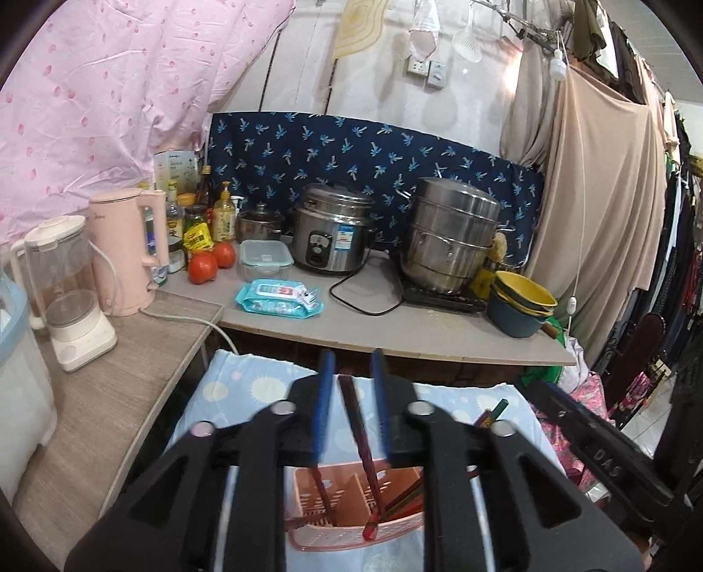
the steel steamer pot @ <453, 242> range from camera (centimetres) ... 69.0
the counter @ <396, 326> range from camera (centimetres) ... 66.3
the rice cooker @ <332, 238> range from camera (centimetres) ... 77.2
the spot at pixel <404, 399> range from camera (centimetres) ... 8.5
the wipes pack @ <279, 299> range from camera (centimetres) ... 59.1
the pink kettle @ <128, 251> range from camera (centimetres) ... 38.1
